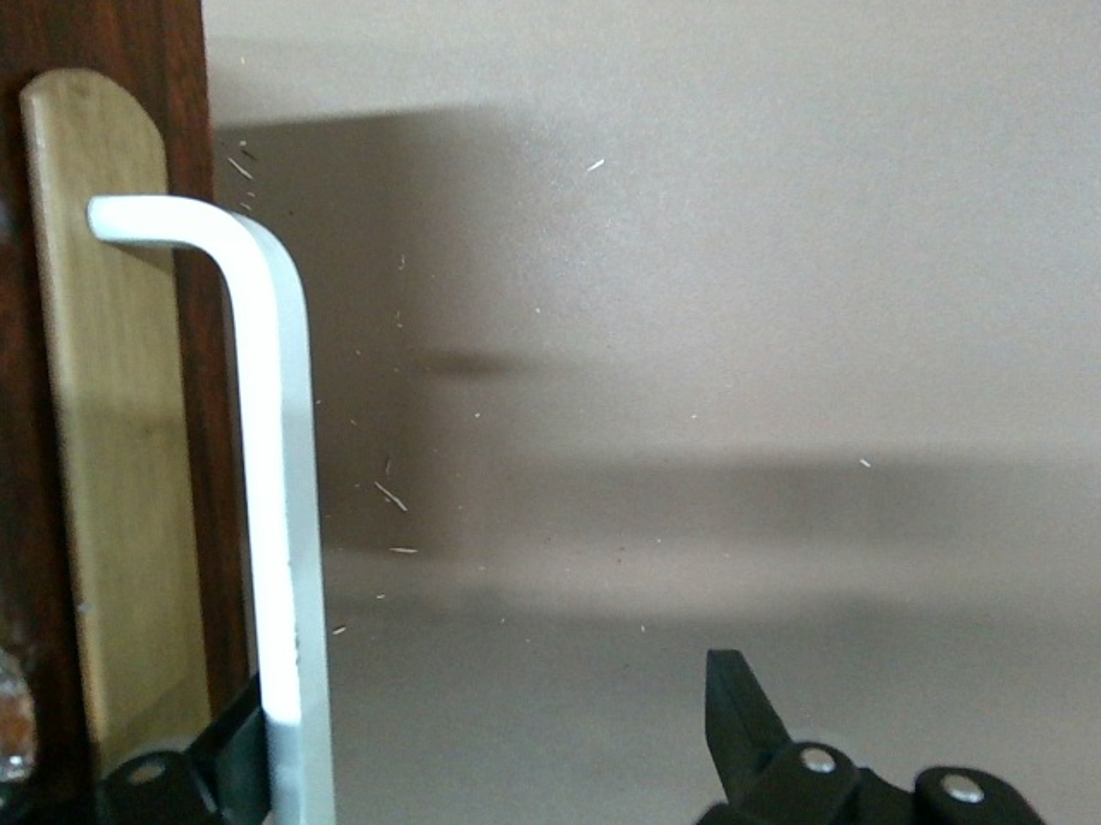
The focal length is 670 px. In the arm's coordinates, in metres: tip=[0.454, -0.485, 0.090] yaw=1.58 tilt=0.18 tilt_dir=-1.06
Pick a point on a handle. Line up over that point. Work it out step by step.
Handle: at (282, 482)
Where the gripper would land: (569, 536)
Gap right in the image ~ -0.026 m
Gap up in the image ~ 0.061 m
Image right, in the arm's axes = (cos(yaw), sin(yaw)) = (cos(1.58), sin(1.58)) = (-0.009, 1.000)
Image up, in the arm's axes = (-sin(yaw), cos(yaw)) = (-1.000, -0.009)
Move = gap right * image right + gap up * image up = -0.026 * (-0.009, 1.000) + 0.061 * (-1.000, -0.009) = (-0.061, -0.027) m
Goal = tip + move = (0.454, -0.485) + (-0.061, -0.027) = (0.393, -0.512) m
Distance to move = sqrt((-0.061)**2 + (-0.027)**2) = 0.067 m
Lined up to begin with (within 0.02 m)? 0.067 >= 0.02, so no
